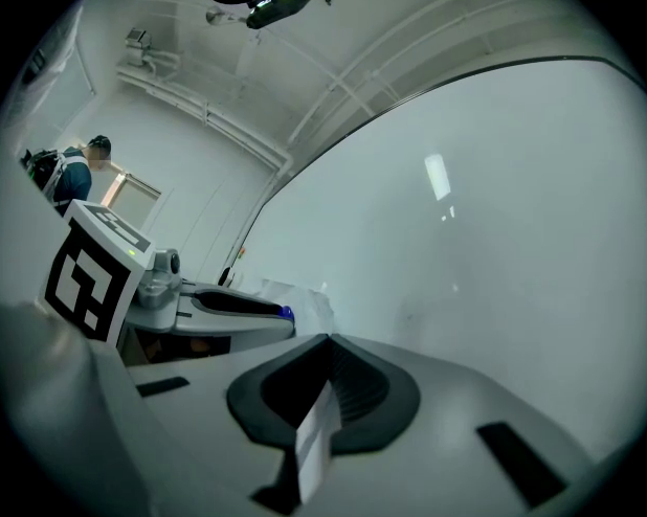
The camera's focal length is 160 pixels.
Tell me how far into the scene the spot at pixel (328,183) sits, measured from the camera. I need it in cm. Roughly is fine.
Roughly 25 centimeters.
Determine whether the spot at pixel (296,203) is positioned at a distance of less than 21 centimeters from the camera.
No.
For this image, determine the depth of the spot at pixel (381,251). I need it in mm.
The spot at pixel (381,251) sits about 119 millimeters away.
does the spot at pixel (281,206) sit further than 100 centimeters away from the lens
No.
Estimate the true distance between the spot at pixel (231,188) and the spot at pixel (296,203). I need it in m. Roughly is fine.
About 1.90 meters apart.
